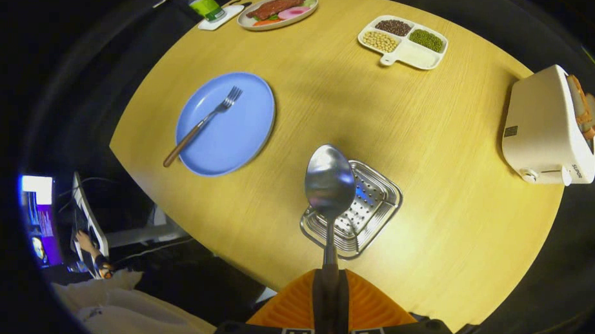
Which one is more in the foreground, pixel (377,146) or the fork near (202,124)? -> Pixel (377,146), I think.
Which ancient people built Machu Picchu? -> The Inca
Guess how far the metal spoon near (329,186) is from the lens. -> I'd estimate 15.6 centimeters.
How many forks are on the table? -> There is one fork on the table.
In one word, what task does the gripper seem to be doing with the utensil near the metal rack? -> Scooping
Checking: how far is the blue plate near (237,133) from my camera right now? -> It's roughly 35.0 centimeters from the lens.
i need the depth for pixel (152,181) -> Its depth is about 40.4 centimeters.
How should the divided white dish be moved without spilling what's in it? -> Keep it level and move slowly.
